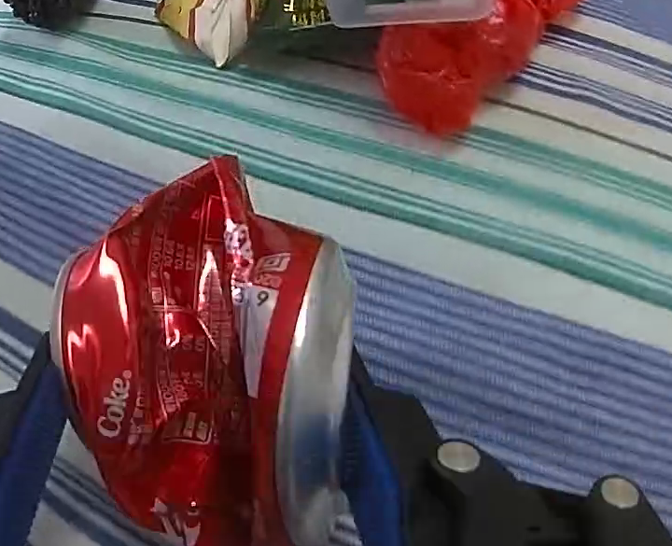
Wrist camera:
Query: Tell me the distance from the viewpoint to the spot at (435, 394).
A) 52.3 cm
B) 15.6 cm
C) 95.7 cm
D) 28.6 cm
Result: B) 15.6 cm
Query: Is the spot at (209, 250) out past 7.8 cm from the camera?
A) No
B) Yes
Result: B) Yes
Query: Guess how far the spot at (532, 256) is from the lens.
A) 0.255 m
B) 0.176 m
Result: B) 0.176 m
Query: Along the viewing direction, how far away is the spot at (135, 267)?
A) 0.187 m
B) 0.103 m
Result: B) 0.103 m
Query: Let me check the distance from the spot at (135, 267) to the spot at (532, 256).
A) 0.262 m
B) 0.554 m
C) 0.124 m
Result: C) 0.124 m
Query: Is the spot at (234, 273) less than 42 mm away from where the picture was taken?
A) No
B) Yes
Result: A) No
